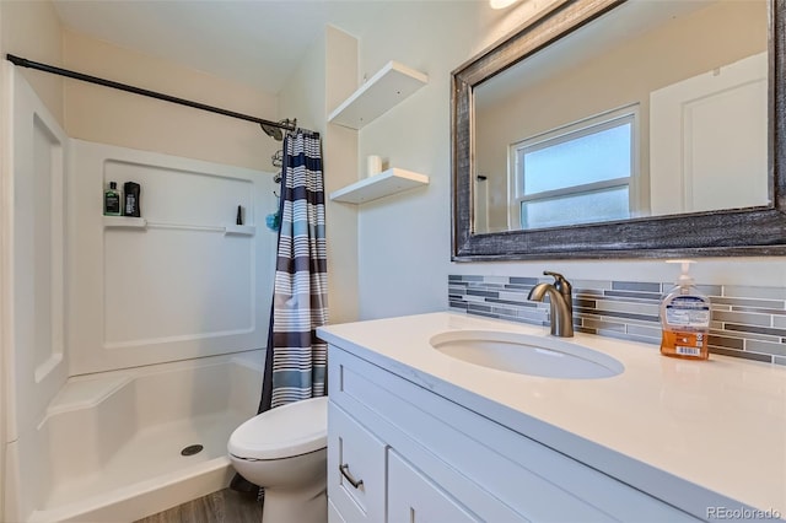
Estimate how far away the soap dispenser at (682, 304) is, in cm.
64.8
